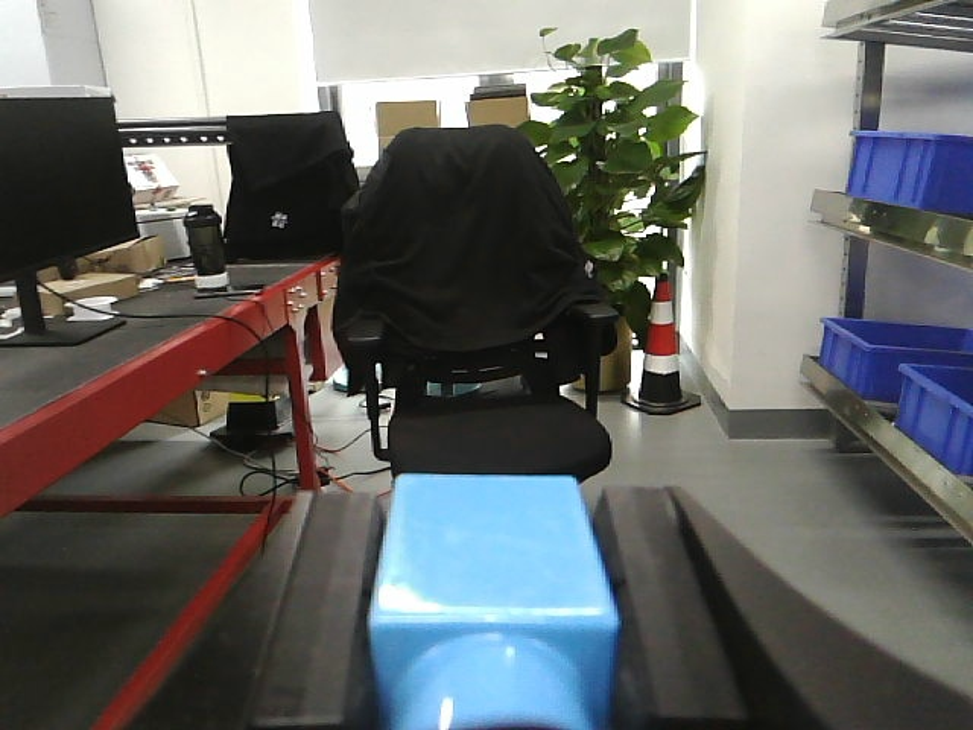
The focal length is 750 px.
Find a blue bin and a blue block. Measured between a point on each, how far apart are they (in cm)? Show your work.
Blue bin: at (934, 414), depth ≈ 168.7 cm
Blue block: at (494, 619), depth ≈ 8.0 cm
Gap across the image ≈ 100.1 cm
Depth gap = 168.7 - 8.0 = 160.7 cm
Straight-line distance = √(gap across the image² + depth gap²) = √(100.1² + 160.7²) = 189.3 cm
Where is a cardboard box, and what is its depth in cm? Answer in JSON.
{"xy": [96, 282], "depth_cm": 181.4}
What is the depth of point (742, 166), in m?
2.333
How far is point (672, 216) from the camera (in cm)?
284.1
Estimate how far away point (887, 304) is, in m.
2.383
